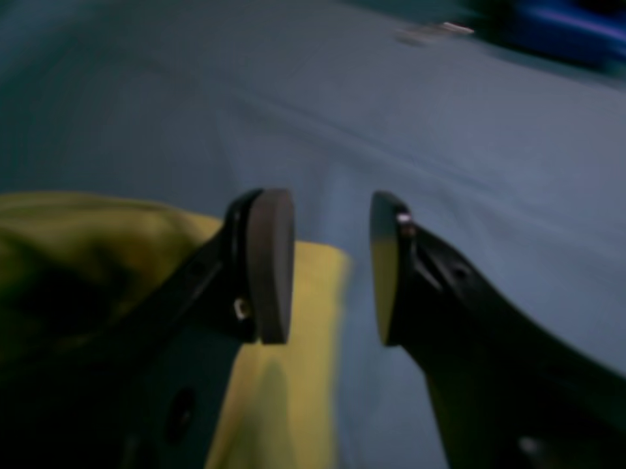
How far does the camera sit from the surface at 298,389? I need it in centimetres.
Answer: 24.2cm
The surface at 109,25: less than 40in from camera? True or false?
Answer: true
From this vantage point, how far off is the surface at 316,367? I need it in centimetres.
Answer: 24.7cm
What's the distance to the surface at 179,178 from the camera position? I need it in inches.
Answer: 12.4in
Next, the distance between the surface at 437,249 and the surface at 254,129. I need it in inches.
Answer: 11.0in
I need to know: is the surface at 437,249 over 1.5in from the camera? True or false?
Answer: true
